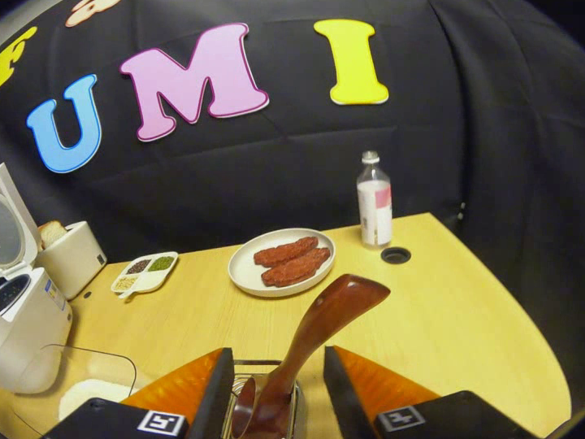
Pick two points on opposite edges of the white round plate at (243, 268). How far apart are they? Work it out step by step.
True span ≈ 20.1 cm
Opposite edges: (229, 278), (335, 247)
Span in the image = √((335 - 229)² + (278 - 247)²) = 110 px
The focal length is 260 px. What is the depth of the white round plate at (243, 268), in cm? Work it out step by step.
Depth = focal length · true span / span in the image = 260 · 20.1 / 110 = 47.5 cm
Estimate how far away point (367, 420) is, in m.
0.066
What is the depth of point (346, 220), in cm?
69.5
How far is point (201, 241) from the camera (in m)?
0.734
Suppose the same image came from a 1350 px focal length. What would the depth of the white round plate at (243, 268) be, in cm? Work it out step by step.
Depth = focal length · true span / span in the image = 1350 · 20.1 / 110 = 246.7 cm
